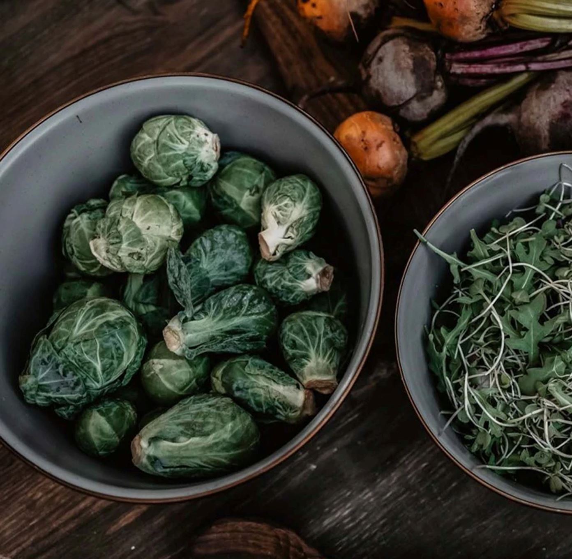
Not the length, the width: how wide is the beet @ x=402, y=75?
A) 12.1 centimeters
B) 4.8 centimeters
C) 7.6 centimeters
D) 3.0 centimeters
Answer:
B
What does the green brussels sprout @ x=83, y=355 measure lengthwise?
A) 19.8 centimeters
B) 3.4 centimeters
C) 11.0 centimeters
D) 6.1 centimeters
Answer:
D
I'm curious how wide the green beet stalk @ x=462, y=119 is. Measure in centimeters.
Answer:
1.3 centimeters
How far is the golden beet @ x=374, y=150 from where the picture was taken?
A) 122.4 centimeters
B) 58.3 centimeters
Answer:
B
Identify the one closer to the camera: the green beet stalk @ x=462, y=119 or the brussels sprout @ x=197, y=439.
A) the green beet stalk
B) the brussels sprout
Answer:
B
For a 3 centimeters opening, is the green brussels sprout @ x=83, y=355 narrow enough?
A) No
B) Yes
Answer:
A
Let's figure out how wide the brussels sprout @ x=197, y=439 is.
A) 6.3 centimeters
B) 3.6 centimeters
Answer:
B
